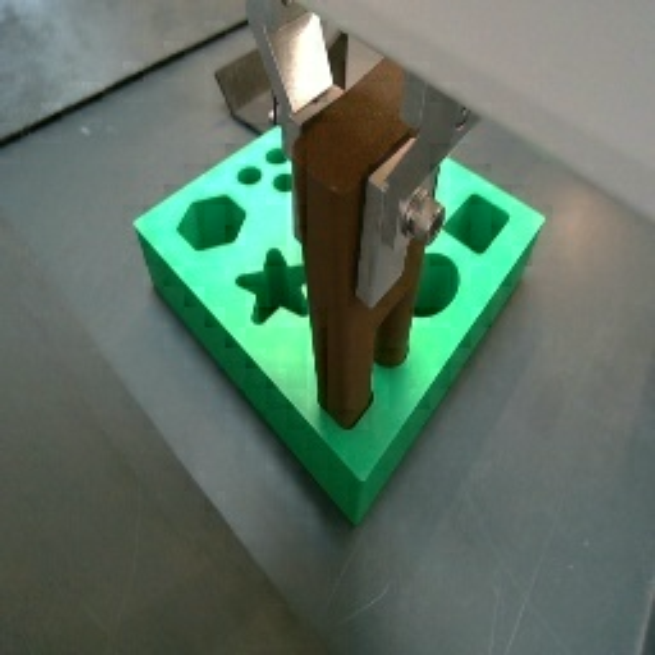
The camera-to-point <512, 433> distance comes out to 27.6 cm.
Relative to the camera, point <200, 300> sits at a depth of 26.9 cm.
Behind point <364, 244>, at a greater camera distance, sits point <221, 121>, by 35.0 cm.
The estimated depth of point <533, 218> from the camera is 31.9 cm.
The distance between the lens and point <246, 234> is 30.1 cm.
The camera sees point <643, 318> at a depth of 33.1 cm.
